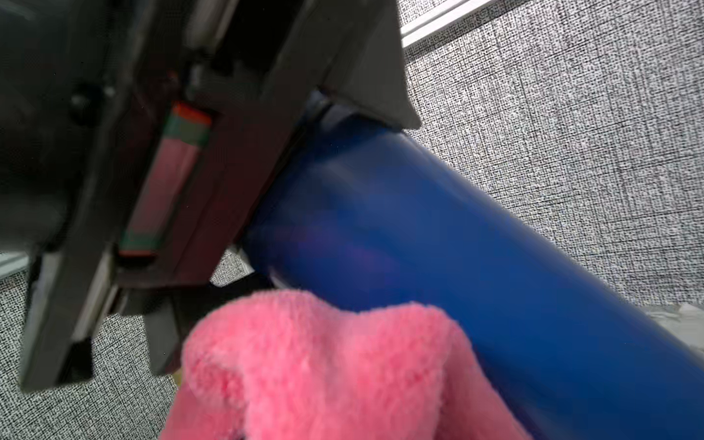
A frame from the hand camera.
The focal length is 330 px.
depth from camera for the blue thermos at (x=504, y=299)
(in millimetres) Number only.
80
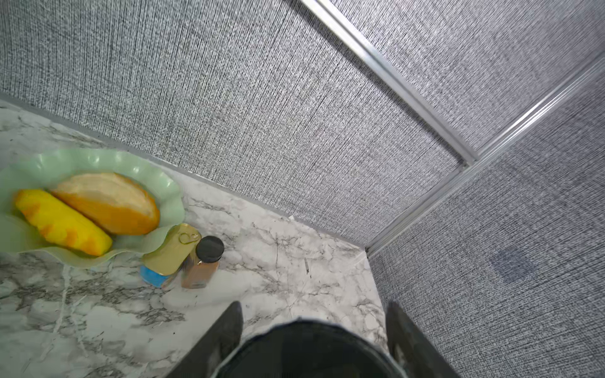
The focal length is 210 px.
depth from camera for the spice jar at (x=202, y=262)
(in millimetres) Number only.
343
